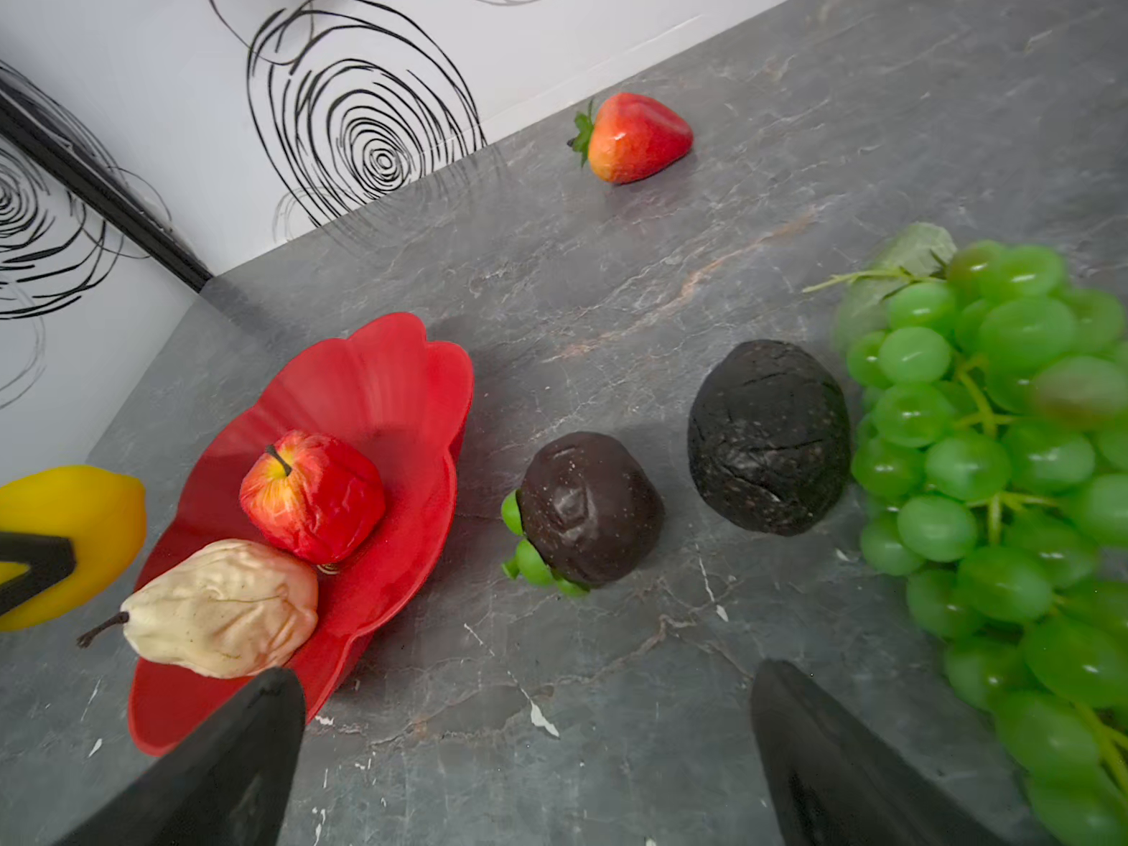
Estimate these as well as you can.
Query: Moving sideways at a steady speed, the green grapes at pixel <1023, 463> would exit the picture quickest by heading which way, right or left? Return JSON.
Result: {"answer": "right"}
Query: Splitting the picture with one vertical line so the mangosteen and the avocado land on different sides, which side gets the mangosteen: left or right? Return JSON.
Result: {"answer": "left"}
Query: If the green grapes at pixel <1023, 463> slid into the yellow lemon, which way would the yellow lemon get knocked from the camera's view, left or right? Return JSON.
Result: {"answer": "left"}
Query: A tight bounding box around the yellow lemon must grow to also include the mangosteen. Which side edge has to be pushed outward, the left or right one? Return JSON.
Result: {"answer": "right"}
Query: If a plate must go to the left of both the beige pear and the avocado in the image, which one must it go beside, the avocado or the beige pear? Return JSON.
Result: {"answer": "the beige pear"}
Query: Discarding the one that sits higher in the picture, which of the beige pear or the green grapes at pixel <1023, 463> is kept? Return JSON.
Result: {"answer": "the beige pear"}
